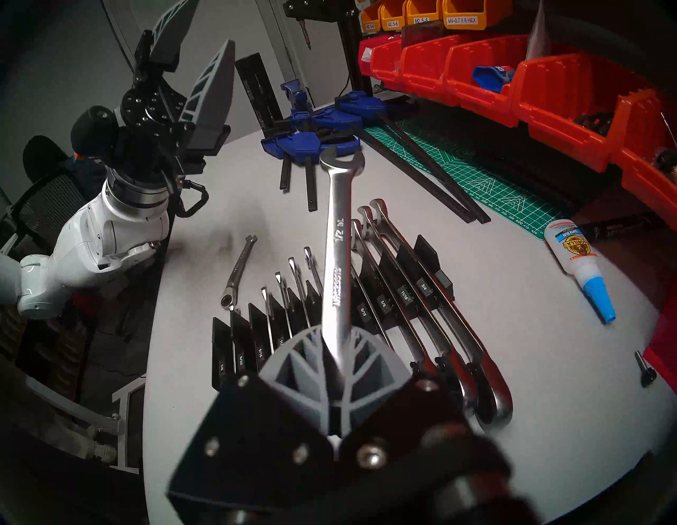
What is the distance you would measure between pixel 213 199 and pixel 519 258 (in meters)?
0.507

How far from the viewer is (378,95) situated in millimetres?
687

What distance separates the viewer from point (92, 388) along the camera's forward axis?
1.317m

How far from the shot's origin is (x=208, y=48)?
62.15 inches

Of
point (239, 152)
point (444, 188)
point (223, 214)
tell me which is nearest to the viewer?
point (444, 188)

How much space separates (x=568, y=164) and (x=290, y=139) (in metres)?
0.457

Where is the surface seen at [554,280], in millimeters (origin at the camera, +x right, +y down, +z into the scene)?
(199, 18, 206)

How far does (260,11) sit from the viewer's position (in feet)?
5.131

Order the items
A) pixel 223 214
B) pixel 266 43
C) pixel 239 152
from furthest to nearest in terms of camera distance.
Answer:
pixel 266 43 > pixel 239 152 > pixel 223 214

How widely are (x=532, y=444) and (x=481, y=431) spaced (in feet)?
0.117

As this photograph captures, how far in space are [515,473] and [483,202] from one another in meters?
0.272

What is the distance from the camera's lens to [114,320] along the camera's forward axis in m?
1.665

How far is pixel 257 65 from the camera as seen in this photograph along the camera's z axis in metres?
0.536

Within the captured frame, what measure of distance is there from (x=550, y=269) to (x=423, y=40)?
369 millimetres

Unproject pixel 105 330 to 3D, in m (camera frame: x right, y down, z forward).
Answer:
(-1.667, 0.515, 1.619)

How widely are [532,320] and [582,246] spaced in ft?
0.286

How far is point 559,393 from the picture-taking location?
0.490 ft

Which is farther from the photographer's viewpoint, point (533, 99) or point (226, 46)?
point (533, 99)

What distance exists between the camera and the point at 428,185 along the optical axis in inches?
13.17

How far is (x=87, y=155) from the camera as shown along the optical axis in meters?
0.178

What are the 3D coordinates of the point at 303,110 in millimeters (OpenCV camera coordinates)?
(-84, -415, 685)

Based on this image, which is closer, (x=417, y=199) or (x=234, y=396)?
(x=234, y=396)

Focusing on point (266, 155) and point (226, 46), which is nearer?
point (226, 46)
